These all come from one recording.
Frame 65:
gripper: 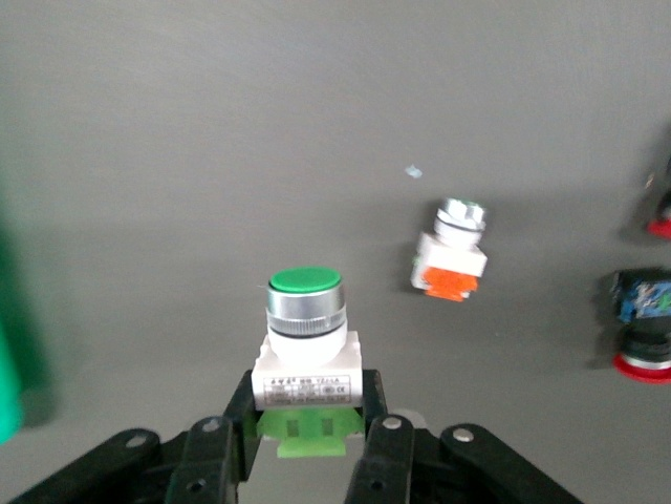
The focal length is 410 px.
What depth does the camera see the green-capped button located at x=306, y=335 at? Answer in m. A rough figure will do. Estimated at 0.13 m.
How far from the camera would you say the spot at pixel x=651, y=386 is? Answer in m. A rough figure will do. The spot at pixel x=651, y=386 sits about 0.32 m away.
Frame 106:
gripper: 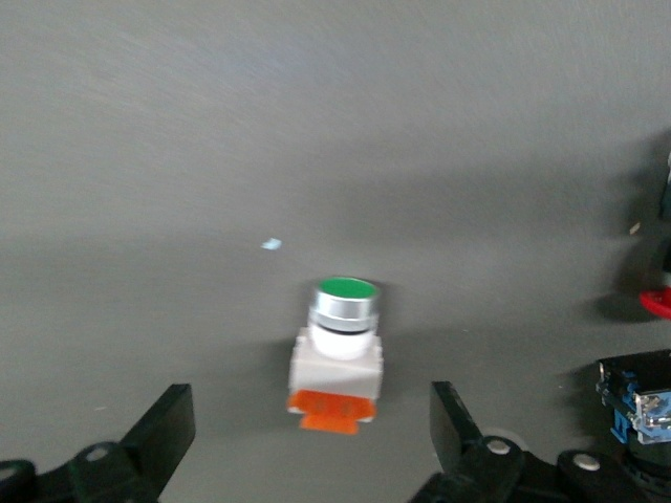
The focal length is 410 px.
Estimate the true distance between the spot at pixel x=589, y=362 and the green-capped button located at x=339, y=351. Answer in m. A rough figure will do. The distance is about 0.12 m.
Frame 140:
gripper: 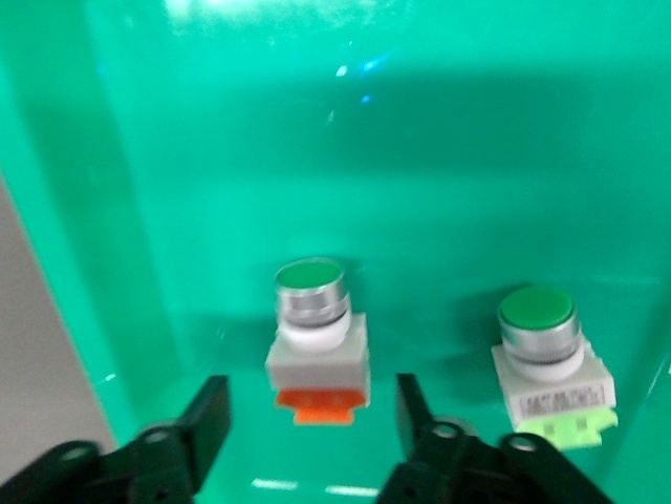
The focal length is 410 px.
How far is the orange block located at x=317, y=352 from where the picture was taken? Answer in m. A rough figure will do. Roughly 0.16 m from the viewpoint.
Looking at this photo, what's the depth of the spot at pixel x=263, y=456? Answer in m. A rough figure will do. About 0.22 m from the camera.
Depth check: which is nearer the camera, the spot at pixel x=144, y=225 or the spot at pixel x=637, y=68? Going with the spot at pixel x=637, y=68.
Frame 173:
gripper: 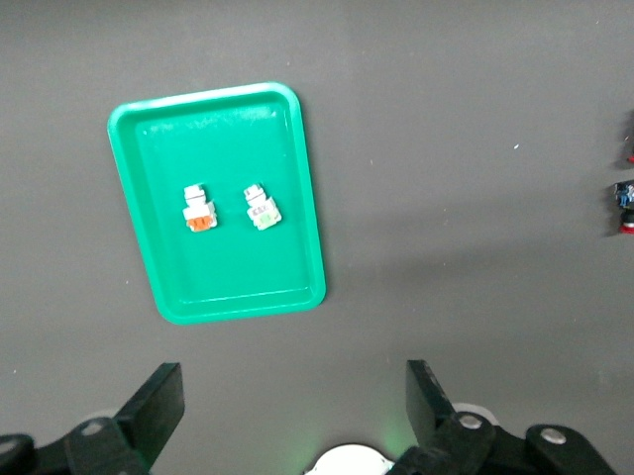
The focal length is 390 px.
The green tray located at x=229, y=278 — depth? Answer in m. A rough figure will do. I'd say 0.61 m.
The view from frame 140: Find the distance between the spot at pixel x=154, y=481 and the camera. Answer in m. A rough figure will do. About 0.09 m.
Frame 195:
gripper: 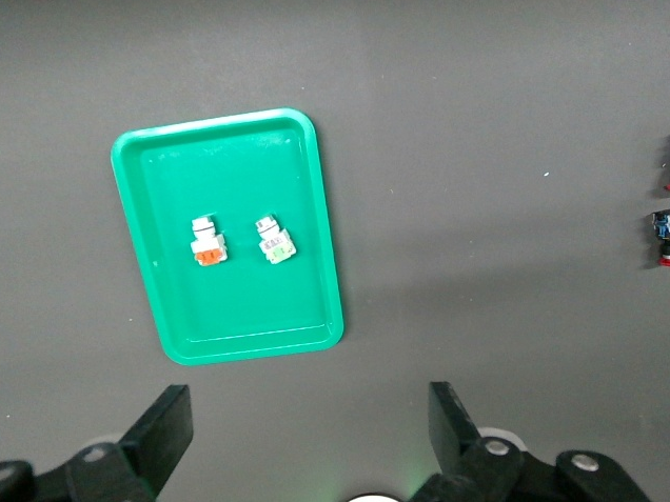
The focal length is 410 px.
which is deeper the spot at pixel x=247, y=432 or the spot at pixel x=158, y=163 The spot at pixel x=247, y=432.
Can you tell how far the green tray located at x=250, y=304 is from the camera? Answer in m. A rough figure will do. About 0.60 m from the camera.
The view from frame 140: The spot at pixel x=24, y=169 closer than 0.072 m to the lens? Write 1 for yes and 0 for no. 0
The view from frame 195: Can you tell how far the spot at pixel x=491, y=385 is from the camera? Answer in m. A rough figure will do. I'd estimate 0.63 m.
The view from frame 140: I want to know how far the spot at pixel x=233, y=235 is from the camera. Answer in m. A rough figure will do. 0.16 m.
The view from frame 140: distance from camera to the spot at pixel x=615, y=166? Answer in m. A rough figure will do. Looks like 0.14 m.
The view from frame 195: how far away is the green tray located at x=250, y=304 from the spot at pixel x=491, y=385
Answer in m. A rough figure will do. The distance is about 0.39 m.
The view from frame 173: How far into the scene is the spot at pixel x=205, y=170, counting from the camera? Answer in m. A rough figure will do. About 0.56 m from the camera.
